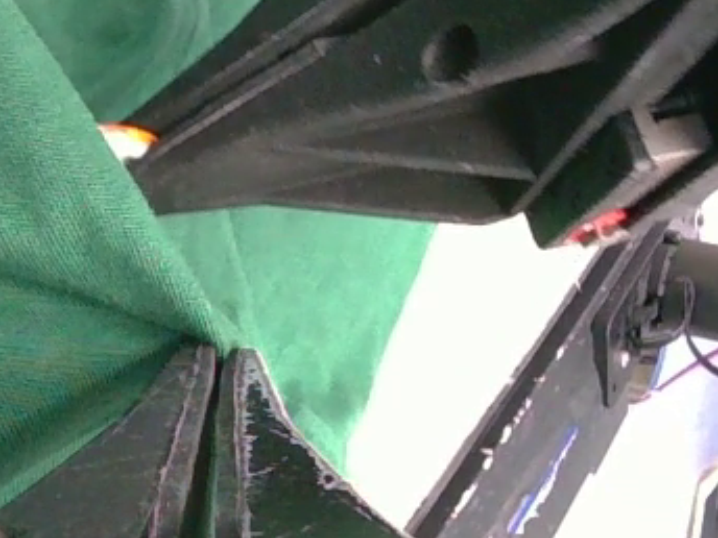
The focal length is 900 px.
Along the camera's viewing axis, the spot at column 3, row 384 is one hundred fifty millimetres out.
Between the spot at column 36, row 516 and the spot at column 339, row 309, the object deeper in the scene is the spot at column 339, row 309.
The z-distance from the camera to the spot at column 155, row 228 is one hundred forty-three millimetres.
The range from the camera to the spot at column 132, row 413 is one hundred seven millimetres.
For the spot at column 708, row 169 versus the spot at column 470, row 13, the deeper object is the spot at column 708, row 169.
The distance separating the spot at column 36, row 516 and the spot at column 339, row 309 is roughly two hundred twenty-four millimetres.
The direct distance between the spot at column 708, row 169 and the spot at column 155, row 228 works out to eighty-seven millimetres.
